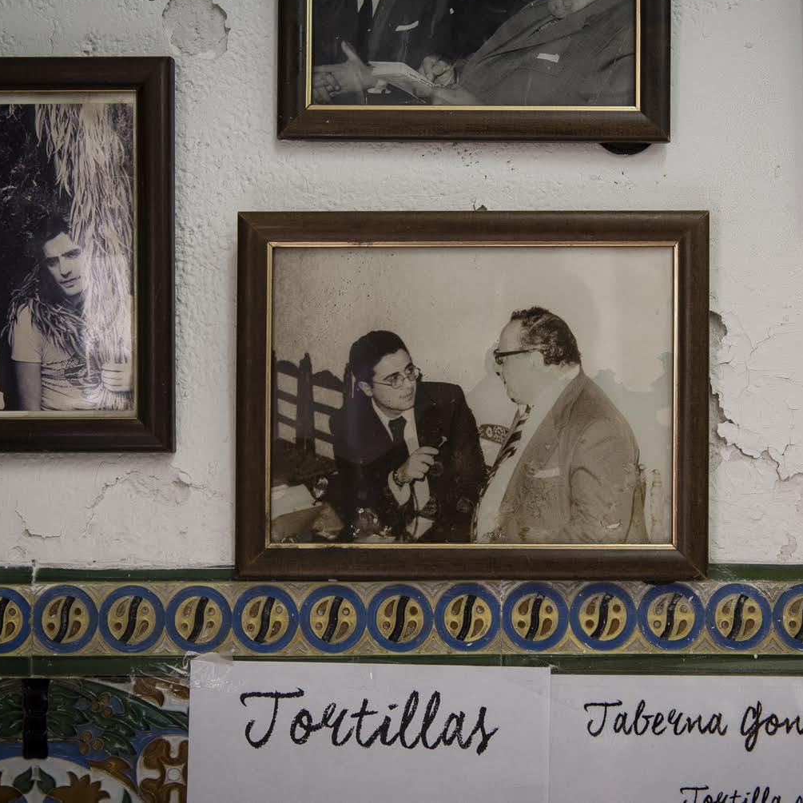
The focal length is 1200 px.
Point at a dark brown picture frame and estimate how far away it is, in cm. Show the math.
Pixel: (473, 554)
Endpoints: (239, 399), (706, 396)
Apparent size = √((706 - 239)² + (399 - 396)²) = 467 px
Actual size ≈ 27.5 cm
Depth = focal length × actual size / apparent size = 1200 × 27.5 / 467 = 70.7 cm
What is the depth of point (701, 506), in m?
0.70
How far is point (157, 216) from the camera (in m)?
0.71
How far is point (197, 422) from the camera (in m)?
0.72
